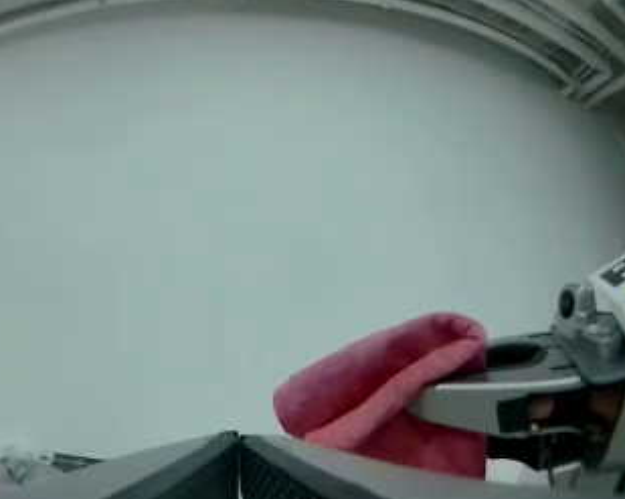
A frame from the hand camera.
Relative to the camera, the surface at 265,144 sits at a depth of 1073 millimeters.
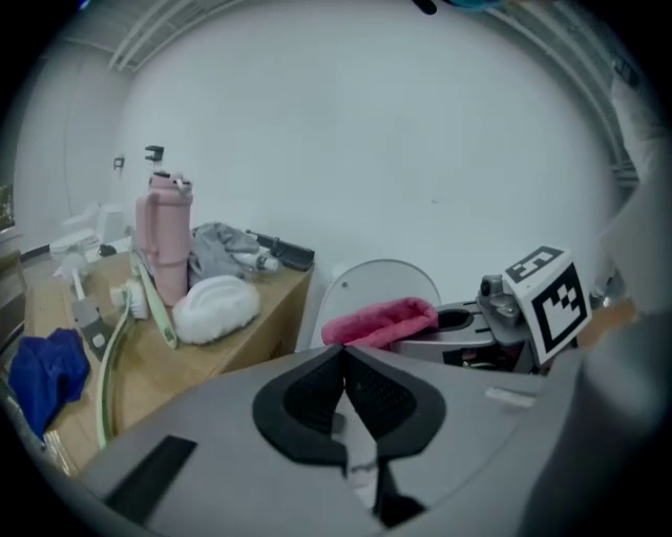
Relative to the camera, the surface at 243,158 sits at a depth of 585 millimeters.
